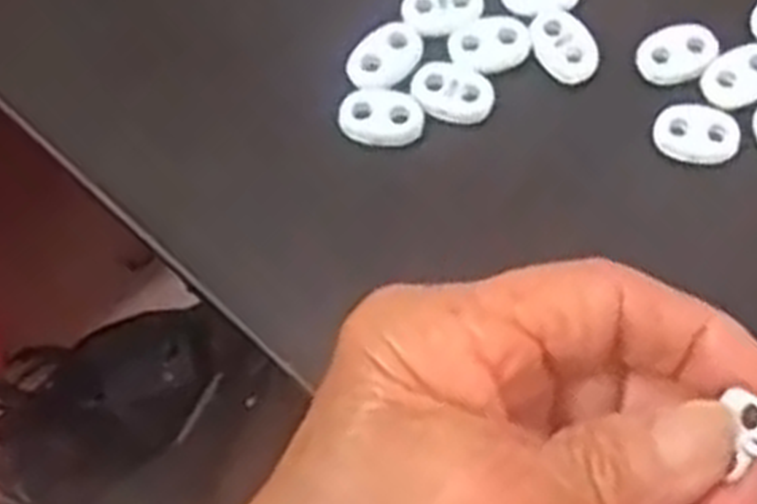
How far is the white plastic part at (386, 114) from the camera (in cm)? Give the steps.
Endpoints: (337, 118), (425, 118)
True span ≈ 2.4 cm
Span in the image = 425 − 337 = 88 px
Focal length ≈ 1200 px
Distance from the camera = focal length × true span ÷ span in the image = 1200 × 2.4 ÷ 88 = 32.7 cm
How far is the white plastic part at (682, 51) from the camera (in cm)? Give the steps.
Endpoints: (635, 54), (718, 54)
True span ≈ 2.3 cm
Span in the image = 718 − 635 = 83 px
Distance from the camera = focal length × true span ÷ span in the image = 1200 × 2.3 ÷ 83 = 33.3 cm
